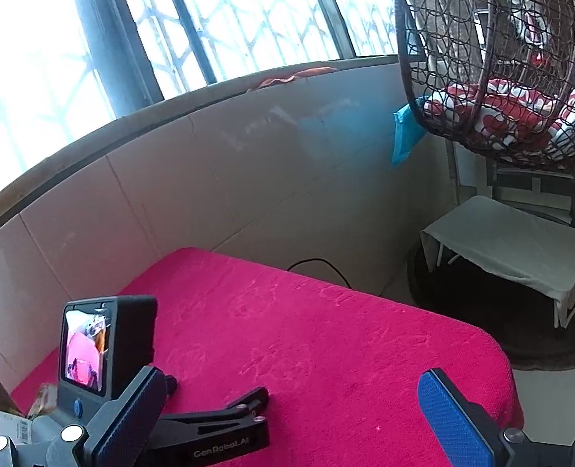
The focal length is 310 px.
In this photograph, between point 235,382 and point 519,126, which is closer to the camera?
point 235,382

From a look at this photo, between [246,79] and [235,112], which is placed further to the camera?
[246,79]

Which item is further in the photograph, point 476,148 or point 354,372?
point 476,148

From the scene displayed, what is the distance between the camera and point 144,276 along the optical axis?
1.806 feet

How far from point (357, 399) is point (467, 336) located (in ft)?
0.346

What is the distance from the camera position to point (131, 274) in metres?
0.552

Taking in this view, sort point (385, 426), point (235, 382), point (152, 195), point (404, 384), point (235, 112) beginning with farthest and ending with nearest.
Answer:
point (235, 112) > point (152, 195) > point (235, 382) > point (404, 384) > point (385, 426)

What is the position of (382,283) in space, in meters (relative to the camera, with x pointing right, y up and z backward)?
(0.402, -0.205, -1.239)

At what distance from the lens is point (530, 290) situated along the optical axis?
82.7 cm

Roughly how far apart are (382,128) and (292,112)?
1.591ft

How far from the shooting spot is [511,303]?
83.4cm

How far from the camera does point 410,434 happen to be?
159 mm

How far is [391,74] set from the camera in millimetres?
1154

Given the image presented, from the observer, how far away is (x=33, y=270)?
413mm

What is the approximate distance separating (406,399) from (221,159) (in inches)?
24.27

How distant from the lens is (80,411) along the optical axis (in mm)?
128

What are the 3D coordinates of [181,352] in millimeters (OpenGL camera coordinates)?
(-123, -134, -317)

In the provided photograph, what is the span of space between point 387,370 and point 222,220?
1.794ft

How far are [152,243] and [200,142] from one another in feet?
0.788

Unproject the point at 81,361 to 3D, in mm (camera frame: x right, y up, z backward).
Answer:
(-130, -74, -146)

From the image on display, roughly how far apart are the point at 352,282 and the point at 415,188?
0.621 m

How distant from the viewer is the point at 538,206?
1.334 meters

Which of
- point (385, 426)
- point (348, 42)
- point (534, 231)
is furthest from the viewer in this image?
point (348, 42)
